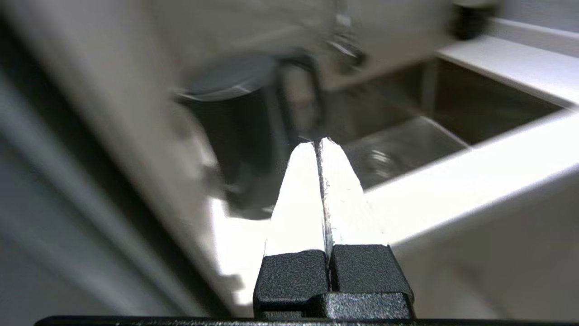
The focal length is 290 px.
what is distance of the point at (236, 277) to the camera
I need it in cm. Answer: It's roughly 39.8 centimeters from the lens.
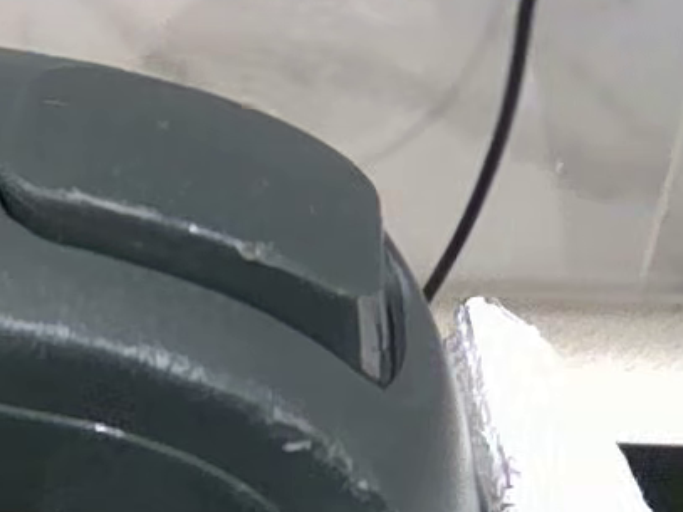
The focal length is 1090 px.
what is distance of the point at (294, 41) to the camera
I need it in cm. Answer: It's roughly 49.5 centimeters from the lens.
